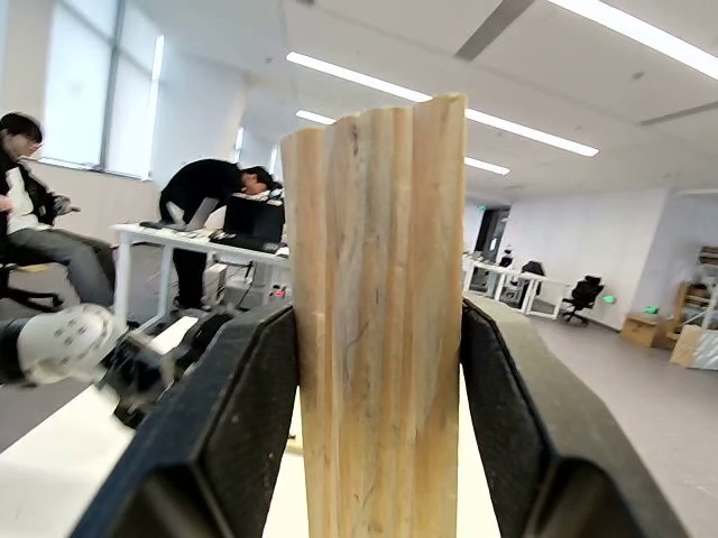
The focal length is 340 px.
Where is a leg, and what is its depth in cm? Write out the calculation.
Pixel: (376, 313)
Opposite edges: (298, 316), (460, 316)
Span in the image = 460 − 298 = 162 px
Real span ≈ 4.1 cm
Distance = focal length × real span ÷ span in the image = 340 × 4.1 ÷ 162 = 8.6 cm
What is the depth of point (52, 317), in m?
0.296
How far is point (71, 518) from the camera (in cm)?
28.9
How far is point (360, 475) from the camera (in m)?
0.089
